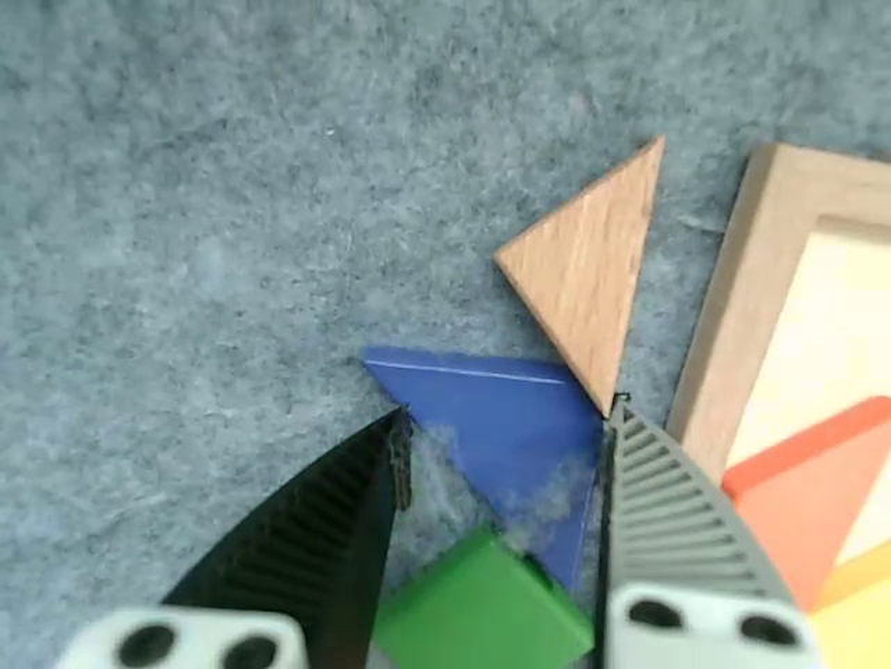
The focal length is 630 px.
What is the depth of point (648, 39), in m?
0.106
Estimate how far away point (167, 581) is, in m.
0.140
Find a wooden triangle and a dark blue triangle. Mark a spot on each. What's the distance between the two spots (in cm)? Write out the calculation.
Wooden triangle: at (585, 272), depth ≈ 10.8 cm
Dark blue triangle: at (481, 390), depth ≈ 12.1 cm
Offset across the image ≈ 2.7 cm
Depth offset = 12.1 − 10.8 = 1.3 cm
Distance = √(offset across the image² + depth offset²) = √(2.7² + 1.3²) = 3.0 cm
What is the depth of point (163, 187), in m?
0.113
